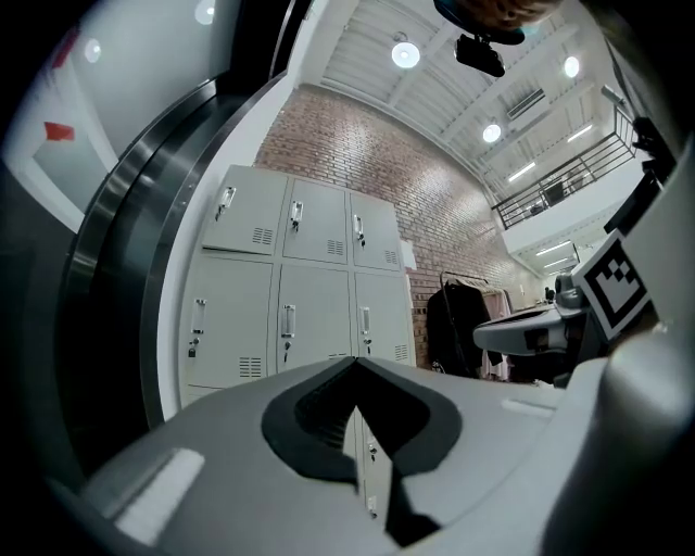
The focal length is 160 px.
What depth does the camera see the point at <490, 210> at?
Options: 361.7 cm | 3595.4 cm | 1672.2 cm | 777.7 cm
361.7 cm
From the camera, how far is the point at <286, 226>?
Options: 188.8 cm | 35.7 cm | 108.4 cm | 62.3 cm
62.3 cm
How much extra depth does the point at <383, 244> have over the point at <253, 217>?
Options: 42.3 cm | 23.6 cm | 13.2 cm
23.6 cm
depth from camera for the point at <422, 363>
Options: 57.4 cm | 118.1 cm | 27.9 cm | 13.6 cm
118.1 cm
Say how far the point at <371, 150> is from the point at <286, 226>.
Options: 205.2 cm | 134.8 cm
205.2 cm
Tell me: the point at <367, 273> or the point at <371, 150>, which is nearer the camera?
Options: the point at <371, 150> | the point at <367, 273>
the point at <367, 273>
